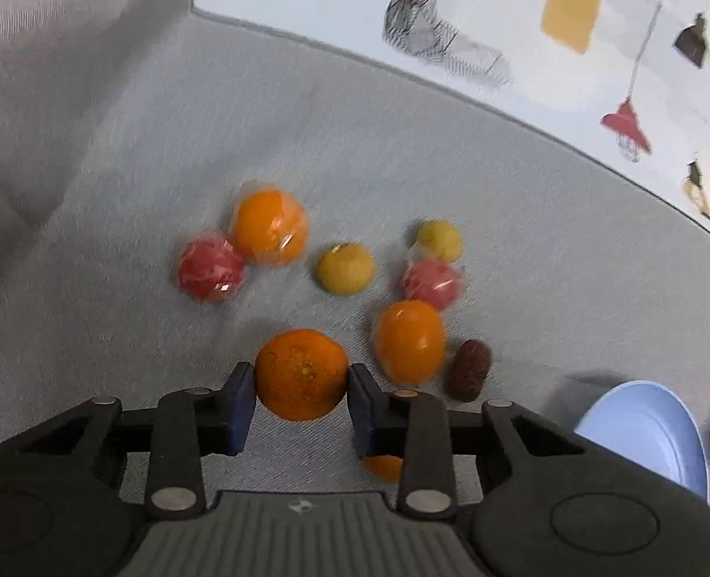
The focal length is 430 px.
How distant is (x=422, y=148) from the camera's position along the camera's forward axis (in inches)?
11.23

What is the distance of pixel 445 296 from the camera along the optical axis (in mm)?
227

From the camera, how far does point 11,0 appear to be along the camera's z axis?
9.9cm

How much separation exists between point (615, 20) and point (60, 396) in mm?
559

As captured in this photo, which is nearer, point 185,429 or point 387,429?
point 185,429

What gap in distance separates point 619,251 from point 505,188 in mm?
122

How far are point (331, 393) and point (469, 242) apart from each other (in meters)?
0.16

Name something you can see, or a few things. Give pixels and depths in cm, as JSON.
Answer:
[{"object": "bare orange", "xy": [301, 380], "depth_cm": 14.0}, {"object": "light blue plate", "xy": [648, 432], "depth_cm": 25.1}, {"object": "wrapped orange", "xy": [409, 340], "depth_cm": 20.5}, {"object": "printed deer cushion", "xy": [433, 8], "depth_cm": 32.9}]

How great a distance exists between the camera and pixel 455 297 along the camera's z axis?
23.1cm

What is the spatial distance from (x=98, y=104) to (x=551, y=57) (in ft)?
1.29

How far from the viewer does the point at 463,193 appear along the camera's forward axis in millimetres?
282

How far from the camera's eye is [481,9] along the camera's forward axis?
0.33 meters

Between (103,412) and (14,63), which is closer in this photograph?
(103,412)

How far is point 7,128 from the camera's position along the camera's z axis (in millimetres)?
125

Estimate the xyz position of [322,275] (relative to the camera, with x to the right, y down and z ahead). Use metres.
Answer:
(-0.016, -0.006, 0.218)

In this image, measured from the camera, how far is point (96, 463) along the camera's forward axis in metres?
0.06

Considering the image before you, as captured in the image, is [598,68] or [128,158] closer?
[128,158]

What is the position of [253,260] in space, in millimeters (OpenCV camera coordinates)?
(-48, -13, 202)
